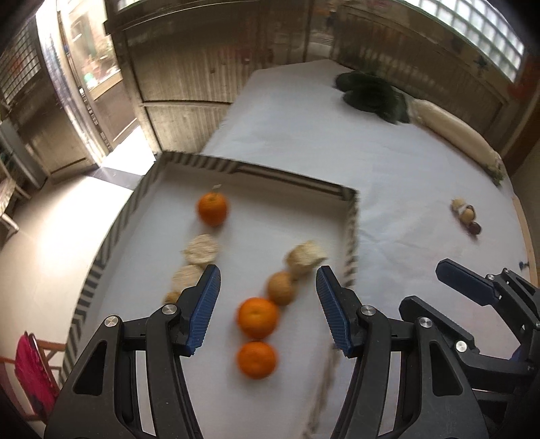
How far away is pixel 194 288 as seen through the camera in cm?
9.2

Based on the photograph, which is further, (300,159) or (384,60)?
(384,60)

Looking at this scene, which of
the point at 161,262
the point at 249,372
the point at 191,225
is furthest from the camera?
the point at 191,225

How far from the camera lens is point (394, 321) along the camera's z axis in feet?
0.232

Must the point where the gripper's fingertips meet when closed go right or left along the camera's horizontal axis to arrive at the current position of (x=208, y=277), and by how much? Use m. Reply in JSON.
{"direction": "left", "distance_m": 0.031}

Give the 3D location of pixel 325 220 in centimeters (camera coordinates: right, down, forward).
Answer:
(6.0, 0.0, 21.0)

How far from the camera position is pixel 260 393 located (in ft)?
0.422

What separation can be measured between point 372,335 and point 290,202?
0.169 metres

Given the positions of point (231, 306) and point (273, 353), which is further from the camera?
point (231, 306)

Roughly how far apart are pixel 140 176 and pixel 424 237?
156.3 centimetres

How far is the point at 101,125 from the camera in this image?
3.854 ft

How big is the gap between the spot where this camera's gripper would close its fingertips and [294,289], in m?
0.040

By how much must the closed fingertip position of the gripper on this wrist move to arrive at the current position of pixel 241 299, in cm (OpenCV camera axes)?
(-2.2, 3.4, 4.0)

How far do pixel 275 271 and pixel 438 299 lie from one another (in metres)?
0.198

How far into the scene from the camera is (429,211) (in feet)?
0.747

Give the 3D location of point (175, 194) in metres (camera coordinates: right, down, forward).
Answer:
(-0.105, -0.030, 0.221)

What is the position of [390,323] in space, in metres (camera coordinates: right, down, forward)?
(0.053, 0.044, 0.070)

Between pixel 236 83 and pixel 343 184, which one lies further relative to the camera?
pixel 236 83

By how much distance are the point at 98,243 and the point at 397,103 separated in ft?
5.078

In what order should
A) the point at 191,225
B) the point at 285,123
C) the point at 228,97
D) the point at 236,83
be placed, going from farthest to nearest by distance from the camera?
the point at 228,97 > the point at 236,83 > the point at 285,123 > the point at 191,225

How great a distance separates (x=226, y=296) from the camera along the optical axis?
171mm

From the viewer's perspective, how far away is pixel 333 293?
91 mm

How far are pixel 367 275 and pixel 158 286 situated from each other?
203 mm

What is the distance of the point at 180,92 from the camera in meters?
0.685

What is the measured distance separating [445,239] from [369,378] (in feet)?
0.887

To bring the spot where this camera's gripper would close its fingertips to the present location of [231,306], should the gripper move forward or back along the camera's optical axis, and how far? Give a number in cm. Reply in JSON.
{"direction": "forward", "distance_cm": 3.7}

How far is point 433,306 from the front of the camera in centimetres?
16.4
